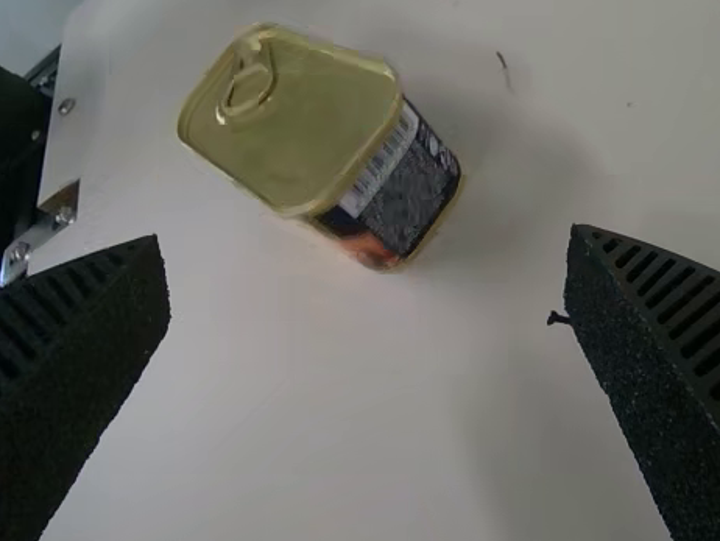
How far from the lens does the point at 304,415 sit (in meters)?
0.210

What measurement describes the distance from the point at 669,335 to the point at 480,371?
97 mm

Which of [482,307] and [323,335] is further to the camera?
[323,335]

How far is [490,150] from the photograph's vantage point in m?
0.211

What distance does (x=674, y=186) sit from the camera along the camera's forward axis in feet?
0.545

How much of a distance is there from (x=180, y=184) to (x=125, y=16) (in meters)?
0.232

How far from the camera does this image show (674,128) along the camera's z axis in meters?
0.173

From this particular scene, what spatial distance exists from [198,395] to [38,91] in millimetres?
383

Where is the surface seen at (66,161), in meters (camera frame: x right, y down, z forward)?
(-0.192, -0.072, 0.414)

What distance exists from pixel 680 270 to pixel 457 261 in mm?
108

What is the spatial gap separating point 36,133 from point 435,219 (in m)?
0.400

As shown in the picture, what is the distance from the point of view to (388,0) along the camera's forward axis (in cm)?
28.5

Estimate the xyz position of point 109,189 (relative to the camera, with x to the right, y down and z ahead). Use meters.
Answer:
(-0.144, -0.047, 0.363)

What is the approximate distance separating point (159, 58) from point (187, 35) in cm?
2.5

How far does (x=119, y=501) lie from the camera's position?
246 millimetres

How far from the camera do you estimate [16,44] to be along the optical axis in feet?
8.777

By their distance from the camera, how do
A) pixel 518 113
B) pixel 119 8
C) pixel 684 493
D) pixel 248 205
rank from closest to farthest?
pixel 684 493 < pixel 518 113 < pixel 248 205 < pixel 119 8

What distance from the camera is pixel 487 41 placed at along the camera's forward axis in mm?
236

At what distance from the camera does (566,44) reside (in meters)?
0.211

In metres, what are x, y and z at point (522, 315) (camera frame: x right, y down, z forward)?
(0.048, 0.013, 0.178)

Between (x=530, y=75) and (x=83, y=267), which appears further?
(x=530, y=75)

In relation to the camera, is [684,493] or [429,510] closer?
[684,493]

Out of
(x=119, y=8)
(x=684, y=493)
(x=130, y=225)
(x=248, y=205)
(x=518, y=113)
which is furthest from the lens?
(x=119, y=8)
